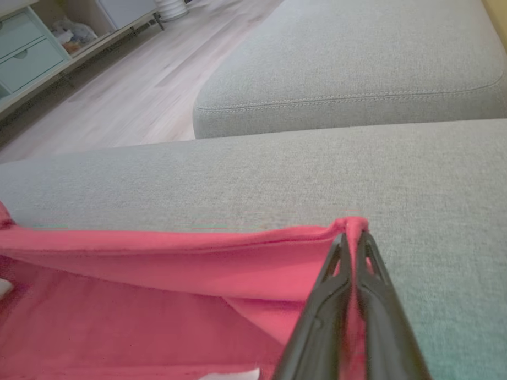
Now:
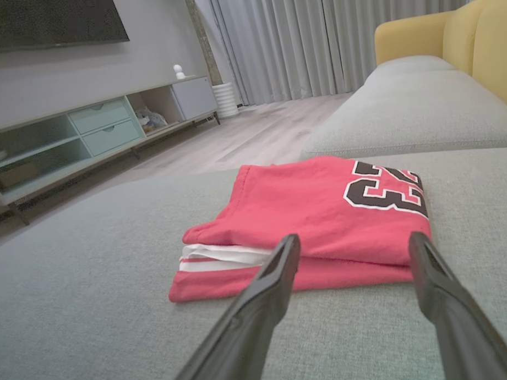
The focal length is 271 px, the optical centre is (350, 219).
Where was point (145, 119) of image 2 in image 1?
[67, 33]
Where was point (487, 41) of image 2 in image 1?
out of view
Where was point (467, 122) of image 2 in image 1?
[413, 59]
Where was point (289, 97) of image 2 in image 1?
out of view
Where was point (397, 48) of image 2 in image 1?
out of view
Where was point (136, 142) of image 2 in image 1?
[61, 67]
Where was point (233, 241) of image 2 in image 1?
out of view
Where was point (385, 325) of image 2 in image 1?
out of view
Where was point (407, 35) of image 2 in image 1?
out of view
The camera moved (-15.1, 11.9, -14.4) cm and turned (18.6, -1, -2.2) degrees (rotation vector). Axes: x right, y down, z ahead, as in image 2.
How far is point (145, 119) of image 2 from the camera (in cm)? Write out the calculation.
In image 1: (67, 33)
Lens distortion: too large to triangulate
Depth ~ 225.8 cm
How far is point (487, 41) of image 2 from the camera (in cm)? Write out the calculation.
In image 1: out of view, so can't triangulate
Depth ~ 108.2 cm
